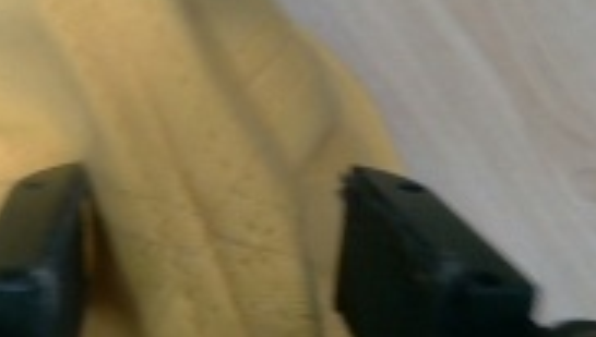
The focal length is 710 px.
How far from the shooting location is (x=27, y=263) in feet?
0.232

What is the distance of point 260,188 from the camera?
95 millimetres

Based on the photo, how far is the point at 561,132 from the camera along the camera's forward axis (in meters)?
0.260

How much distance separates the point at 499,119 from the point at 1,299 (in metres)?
0.211

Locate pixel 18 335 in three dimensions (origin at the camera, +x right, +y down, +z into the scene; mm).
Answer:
(-28, 17, 68)

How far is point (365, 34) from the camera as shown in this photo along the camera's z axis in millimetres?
244

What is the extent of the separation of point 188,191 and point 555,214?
188mm

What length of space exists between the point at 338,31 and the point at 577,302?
0.117 m

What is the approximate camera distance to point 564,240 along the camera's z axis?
25.4cm

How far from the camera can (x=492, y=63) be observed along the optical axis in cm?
25.6

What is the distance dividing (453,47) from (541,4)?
0.037 meters

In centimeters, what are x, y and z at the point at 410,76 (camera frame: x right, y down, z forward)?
(3.5, -3.0, 24.6)

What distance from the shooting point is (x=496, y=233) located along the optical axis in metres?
0.247

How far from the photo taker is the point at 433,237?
8.5cm

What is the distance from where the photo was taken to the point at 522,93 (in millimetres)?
258

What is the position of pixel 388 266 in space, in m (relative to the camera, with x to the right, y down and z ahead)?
(0.010, 0.012, 0.089)
